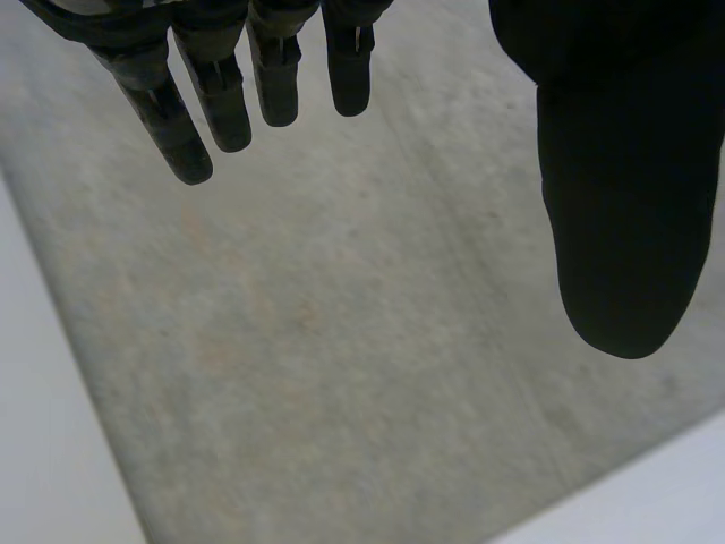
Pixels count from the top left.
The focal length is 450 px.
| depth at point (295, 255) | 66.1 cm |
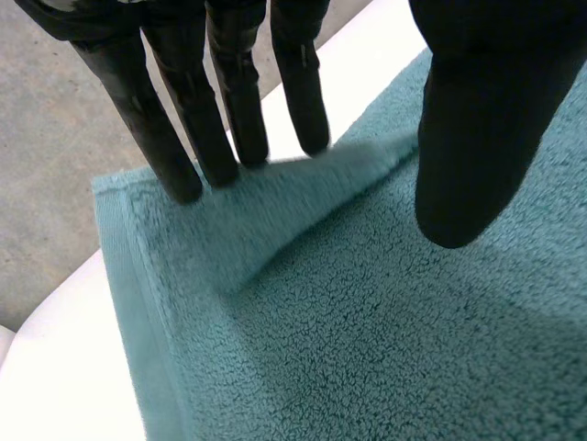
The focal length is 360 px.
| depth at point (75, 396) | 25.0 cm |
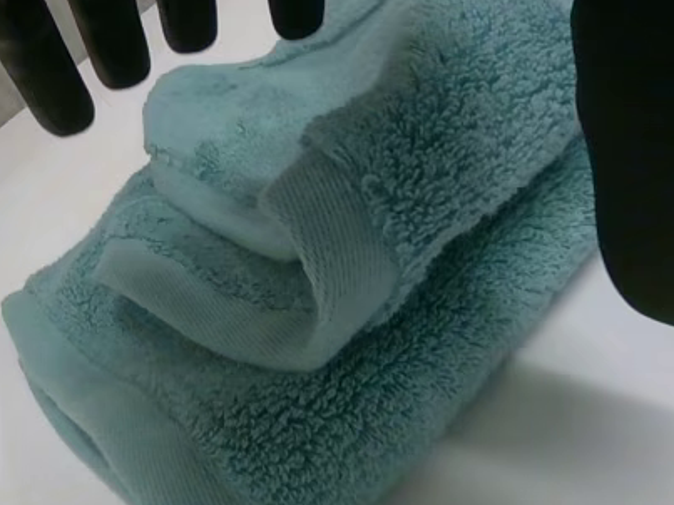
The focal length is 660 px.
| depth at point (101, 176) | 37.9 cm |
